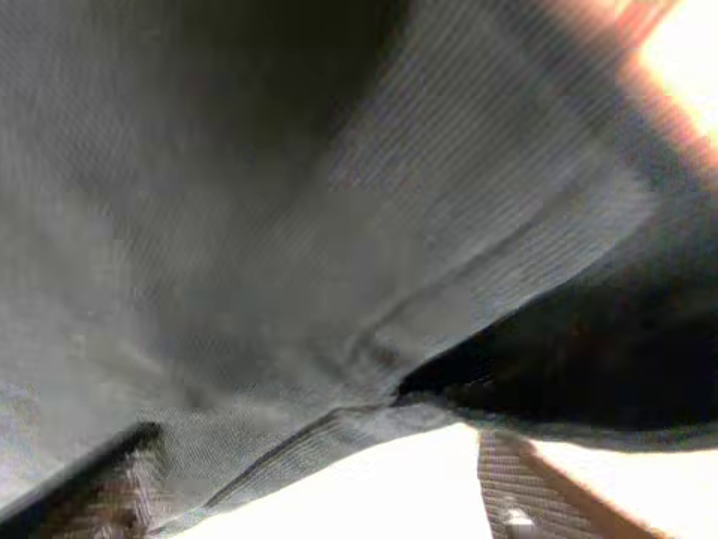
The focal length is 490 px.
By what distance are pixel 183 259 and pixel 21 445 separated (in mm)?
101

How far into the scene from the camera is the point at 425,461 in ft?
0.335

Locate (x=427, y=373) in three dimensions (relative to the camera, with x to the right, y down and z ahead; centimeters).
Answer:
(1.1, 1.8, 8.4)

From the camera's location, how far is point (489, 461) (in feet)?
0.302

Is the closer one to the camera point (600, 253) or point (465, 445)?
point (600, 253)

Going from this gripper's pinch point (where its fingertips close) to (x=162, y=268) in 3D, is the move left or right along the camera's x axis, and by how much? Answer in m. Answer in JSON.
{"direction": "left", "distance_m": 0.024}

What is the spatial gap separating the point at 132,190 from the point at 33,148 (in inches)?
0.55

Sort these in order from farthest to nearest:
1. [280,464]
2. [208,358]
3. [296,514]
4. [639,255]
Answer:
[296,514] > [280,464] > [208,358] > [639,255]

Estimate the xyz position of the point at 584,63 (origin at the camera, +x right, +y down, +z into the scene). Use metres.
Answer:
(0.023, -0.021, 0.051)

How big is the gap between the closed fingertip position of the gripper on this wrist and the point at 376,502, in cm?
3.6

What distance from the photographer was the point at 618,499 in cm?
10.6

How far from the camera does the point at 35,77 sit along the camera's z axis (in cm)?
5.5

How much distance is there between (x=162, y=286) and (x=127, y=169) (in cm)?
2.2

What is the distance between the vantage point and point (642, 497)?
0.343 ft

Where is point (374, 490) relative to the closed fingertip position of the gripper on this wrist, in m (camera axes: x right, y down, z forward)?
(0.011, 0.018, 0.021)

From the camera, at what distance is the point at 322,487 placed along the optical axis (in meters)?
0.117

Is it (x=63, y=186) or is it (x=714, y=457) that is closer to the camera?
(x=63, y=186)

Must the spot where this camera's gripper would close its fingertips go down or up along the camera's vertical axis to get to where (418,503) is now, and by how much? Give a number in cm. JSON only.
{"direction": "down", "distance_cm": 2.1}

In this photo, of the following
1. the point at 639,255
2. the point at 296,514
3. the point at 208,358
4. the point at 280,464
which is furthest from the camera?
the point at 296,514

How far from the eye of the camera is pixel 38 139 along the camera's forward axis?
61mm

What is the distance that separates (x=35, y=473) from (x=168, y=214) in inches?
4.89

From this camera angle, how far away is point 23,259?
78 millimetres

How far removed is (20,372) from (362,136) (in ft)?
0.317

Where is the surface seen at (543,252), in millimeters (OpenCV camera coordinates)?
(24, -2, 64)

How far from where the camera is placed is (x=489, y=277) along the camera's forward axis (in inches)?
2.68

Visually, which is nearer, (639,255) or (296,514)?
(639,255)

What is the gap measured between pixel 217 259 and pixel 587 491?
0.061 metres
